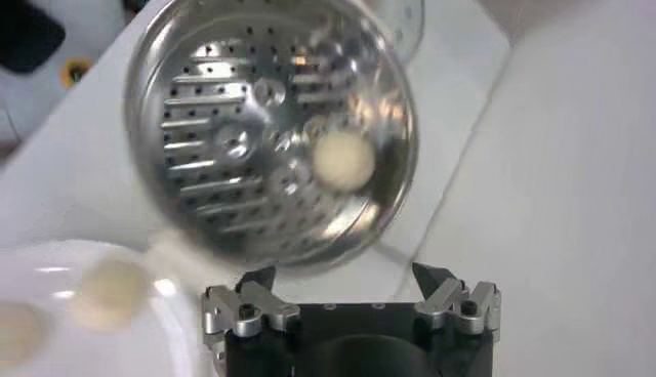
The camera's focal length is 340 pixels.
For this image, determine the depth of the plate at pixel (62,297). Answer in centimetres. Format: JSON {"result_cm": 42.0}
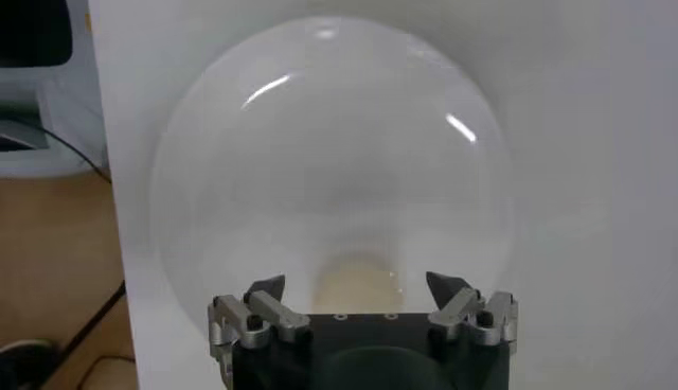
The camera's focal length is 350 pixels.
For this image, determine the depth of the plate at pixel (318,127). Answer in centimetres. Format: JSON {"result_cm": 30.3}
